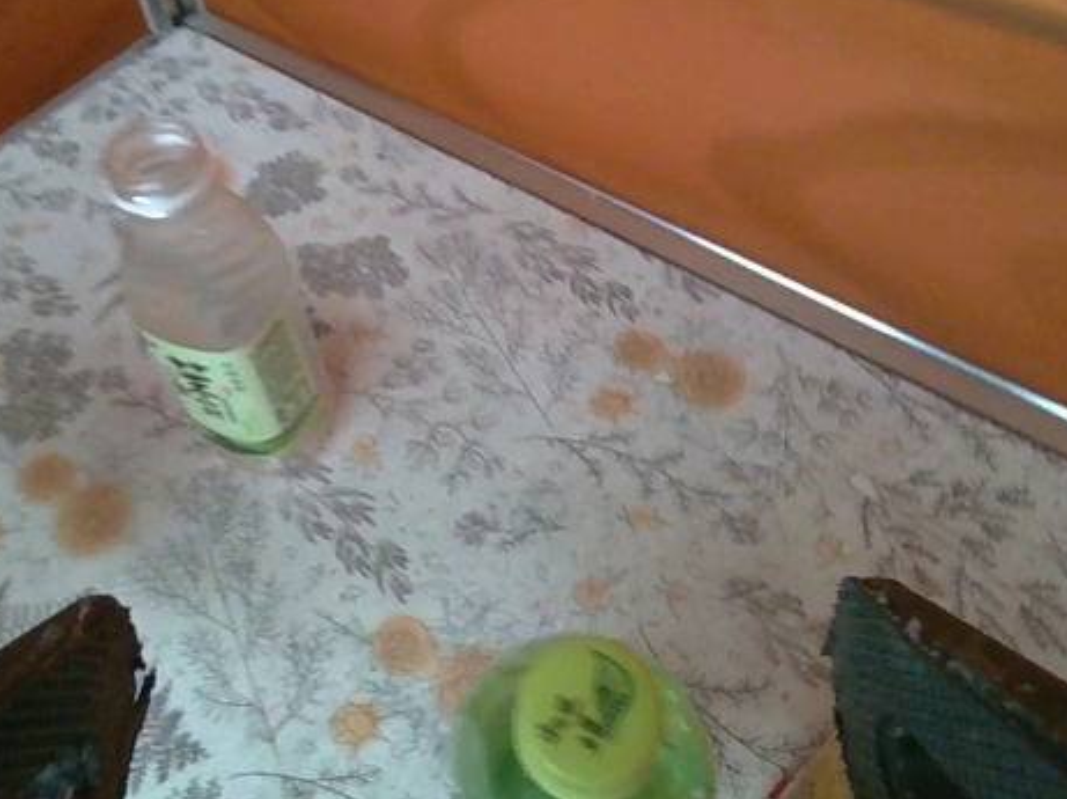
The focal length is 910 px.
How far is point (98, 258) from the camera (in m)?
0.57
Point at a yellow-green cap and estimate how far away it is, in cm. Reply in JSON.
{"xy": [586, 714], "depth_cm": 18.0}
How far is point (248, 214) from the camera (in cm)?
36.2
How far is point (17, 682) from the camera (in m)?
0.07
